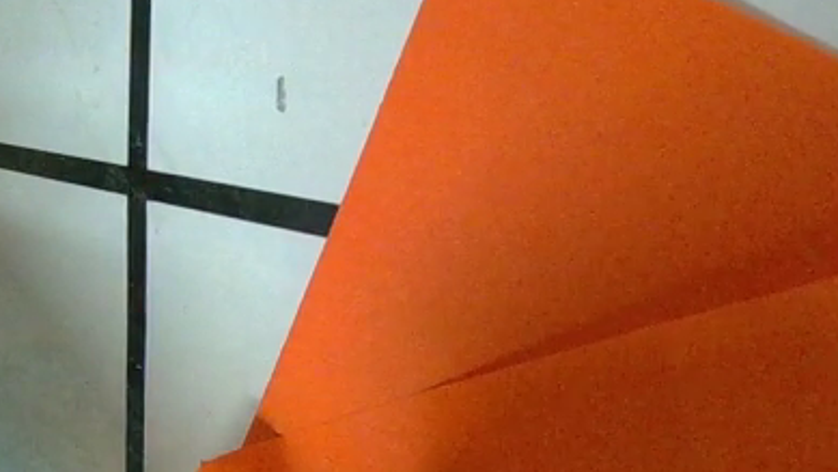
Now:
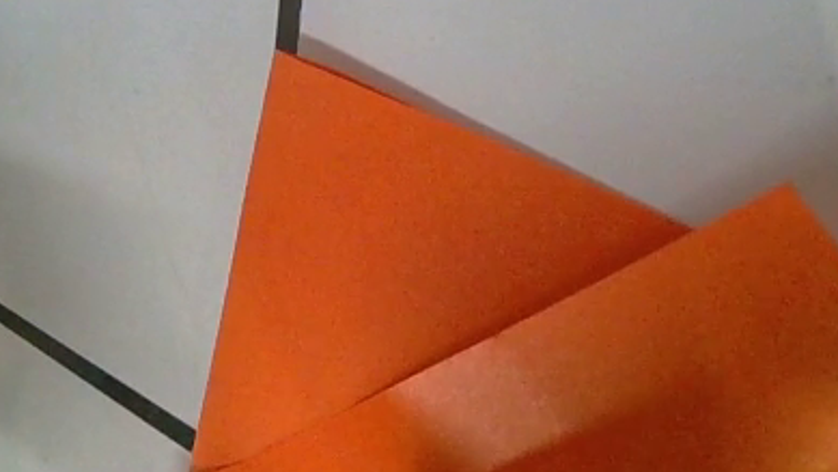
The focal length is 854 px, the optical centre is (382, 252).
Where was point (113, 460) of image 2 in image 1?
[0, 232]
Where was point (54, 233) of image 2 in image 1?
out of view
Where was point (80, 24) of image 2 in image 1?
out of view
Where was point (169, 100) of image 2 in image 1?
out of view
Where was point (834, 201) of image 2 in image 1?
out of view
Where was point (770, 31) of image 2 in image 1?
out of view
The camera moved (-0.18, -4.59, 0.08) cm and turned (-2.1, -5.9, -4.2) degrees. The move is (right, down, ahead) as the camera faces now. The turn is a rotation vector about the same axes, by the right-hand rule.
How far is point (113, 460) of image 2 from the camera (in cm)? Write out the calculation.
In image 1: (0, 232)
Lens distortion: small
Corrected for the turn = (0, 232) rotated by (2.1, 5.9, 4.2) degrees = (104, 178)
Parallax in y = 178 - 460 = -282 px
Pixels from centre = 178 - 252 = -74 px
Depth = (focal length · move down - pixels from centre · move ahead) / parallax = (854 · (-4.59) - (-74) · 0.08) / (-282) = (-3919.86 - (-5.92)) / (-282) = -3913.94 / (-282) = 13.9 cm
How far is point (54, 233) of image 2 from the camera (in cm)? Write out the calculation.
In image 1: out of view, so can't triangulate
Depth ≈ 14.3 cm
